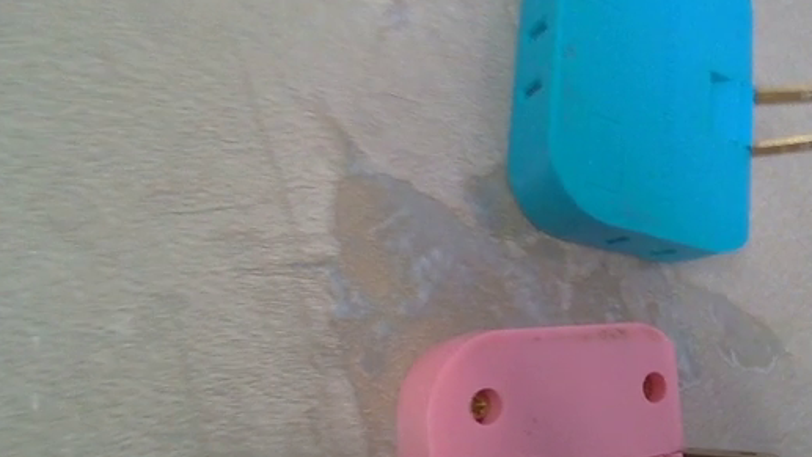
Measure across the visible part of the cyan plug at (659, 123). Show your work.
Physical size ≈ 6.3 cm
Opposite edges: (524, 3), (748, 202)
Size in the image = √((748 - 524)² + (202 - 3)²) = 300 px
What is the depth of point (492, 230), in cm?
12.2
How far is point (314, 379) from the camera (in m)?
0.105
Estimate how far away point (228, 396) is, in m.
0.098
